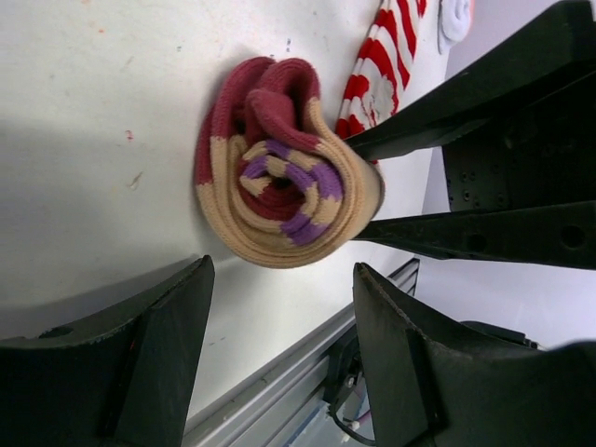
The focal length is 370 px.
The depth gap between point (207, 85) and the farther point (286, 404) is 5 inches.
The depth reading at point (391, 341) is 4 inches.
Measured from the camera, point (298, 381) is 11 inches away.
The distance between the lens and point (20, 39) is 3 inches.
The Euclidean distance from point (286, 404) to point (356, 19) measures 11 inches.
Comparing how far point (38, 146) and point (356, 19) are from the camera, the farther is point (356, 19).
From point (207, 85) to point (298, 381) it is 9 inches.
